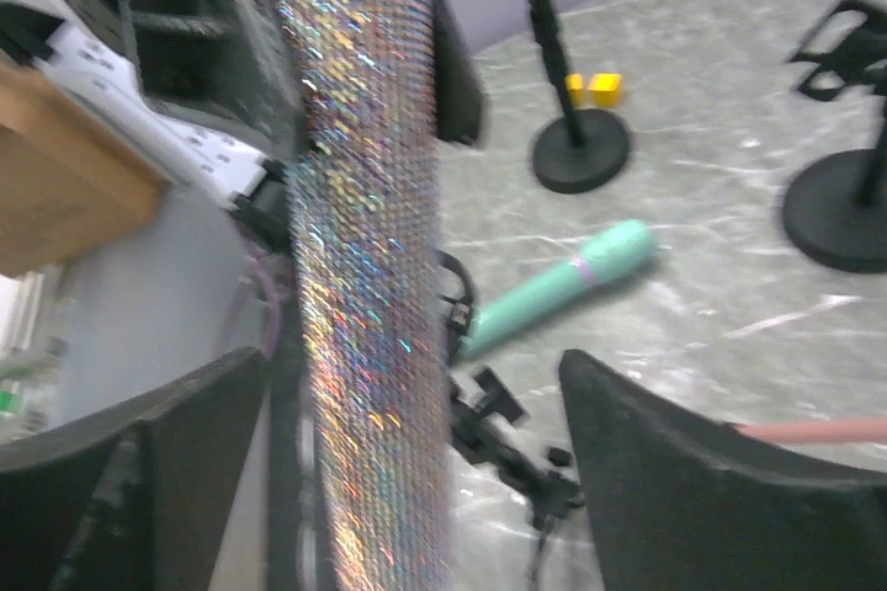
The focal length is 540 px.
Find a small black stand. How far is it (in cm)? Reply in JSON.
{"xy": [860, 212], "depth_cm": 42.1}
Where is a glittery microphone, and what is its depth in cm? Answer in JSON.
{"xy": [364, 187], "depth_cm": 11.9}
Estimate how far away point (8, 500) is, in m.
0.06
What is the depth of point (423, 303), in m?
0.13
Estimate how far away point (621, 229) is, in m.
0.47
